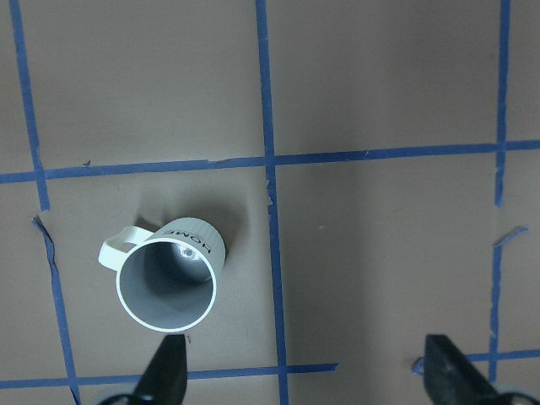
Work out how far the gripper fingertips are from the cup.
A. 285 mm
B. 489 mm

A. 285 mm

